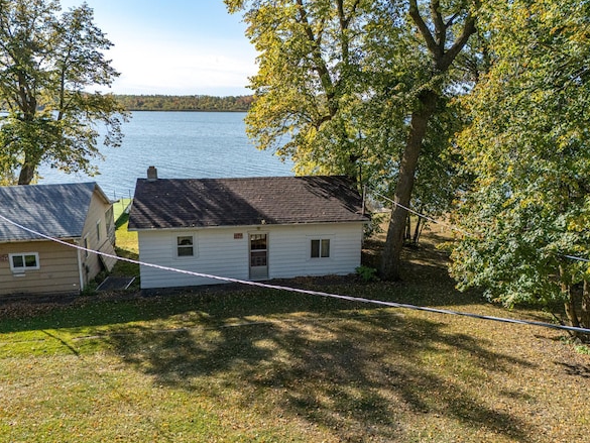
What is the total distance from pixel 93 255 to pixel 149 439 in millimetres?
11405

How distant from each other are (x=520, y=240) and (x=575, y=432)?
414 cm

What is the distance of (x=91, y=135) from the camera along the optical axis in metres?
25.2

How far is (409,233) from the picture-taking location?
943 inches

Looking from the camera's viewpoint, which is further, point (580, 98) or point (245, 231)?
point (245, 231)

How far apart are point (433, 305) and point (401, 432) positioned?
7.40m

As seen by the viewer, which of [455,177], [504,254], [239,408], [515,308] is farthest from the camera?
[455,177]

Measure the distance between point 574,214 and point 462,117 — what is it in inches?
401

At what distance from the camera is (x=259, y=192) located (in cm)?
1805

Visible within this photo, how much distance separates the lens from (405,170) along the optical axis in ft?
56.3

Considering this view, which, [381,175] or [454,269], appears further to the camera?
[381,175]

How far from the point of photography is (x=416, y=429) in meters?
8.03

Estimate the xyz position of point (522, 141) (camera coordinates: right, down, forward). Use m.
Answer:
(5.20, -1.82, 9.61)

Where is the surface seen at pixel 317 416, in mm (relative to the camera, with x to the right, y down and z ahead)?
(440, 3868, 8370)

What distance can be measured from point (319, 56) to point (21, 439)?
1722 cm

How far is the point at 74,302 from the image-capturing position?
14508 mm

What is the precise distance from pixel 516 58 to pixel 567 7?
5.39ft

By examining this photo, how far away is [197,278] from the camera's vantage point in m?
16.4

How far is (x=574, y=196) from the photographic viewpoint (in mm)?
9840

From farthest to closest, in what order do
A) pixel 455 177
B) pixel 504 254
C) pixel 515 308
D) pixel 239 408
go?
pixel 455 177 → pixel 515 308 → pixel 504 254 → pixel 239 408

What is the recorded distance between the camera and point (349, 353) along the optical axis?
11.0 meters

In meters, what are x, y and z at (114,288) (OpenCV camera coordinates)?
(-7.07, 2.60, 16.33)

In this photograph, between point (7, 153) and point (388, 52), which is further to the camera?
point (7, 153)
